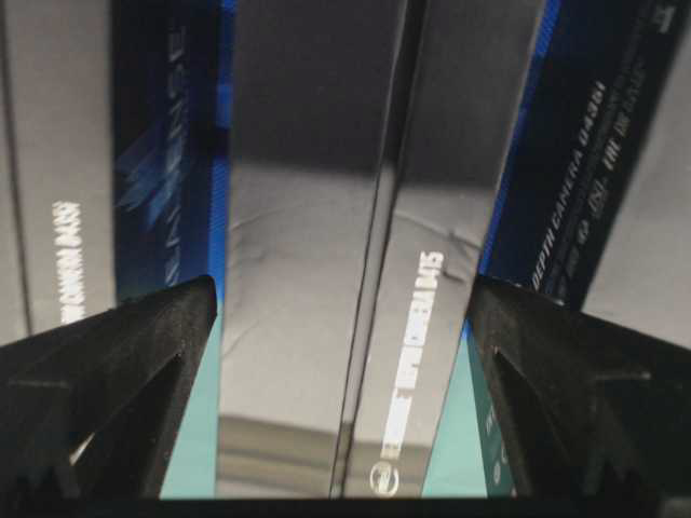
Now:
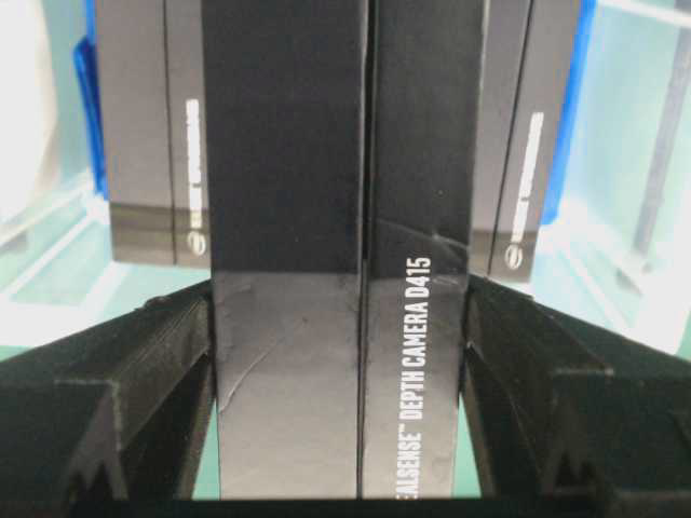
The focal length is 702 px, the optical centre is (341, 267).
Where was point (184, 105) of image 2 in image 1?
[48, 211]
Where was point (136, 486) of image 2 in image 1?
on the gripper
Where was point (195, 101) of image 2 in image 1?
[73, 207]
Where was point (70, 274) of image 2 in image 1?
out of view
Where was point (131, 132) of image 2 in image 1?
out of view
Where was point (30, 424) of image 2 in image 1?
on the gripper
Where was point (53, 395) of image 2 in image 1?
on the gripper
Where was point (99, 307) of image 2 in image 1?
out of view
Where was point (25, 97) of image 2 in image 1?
out of view
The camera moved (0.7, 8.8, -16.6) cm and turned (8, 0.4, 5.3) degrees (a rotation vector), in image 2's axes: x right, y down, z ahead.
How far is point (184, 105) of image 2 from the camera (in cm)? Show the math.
In image 1: (48, 211)
Lens distortion: small
Without the rotation = (48, 211) rotated by (-8, -0.4, -5.3) degrees = (42, 337)
Disparity in y = 337 - 105 = 232 px
Pixels from centre = 337 - 267 = 70 px
Depth = (focal length * move down - pixels from centre * move ahead) / disparity = (702 * 8.8 - 70 * (-16.6)) / 232 = (6177.6 - (-1162)) / 232 = 7339.6 / 232 = 31.6 cm
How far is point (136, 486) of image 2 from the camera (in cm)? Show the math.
In image 1: it moves with the camera, so can't triangulate
Depth ≈ 11.3 cm
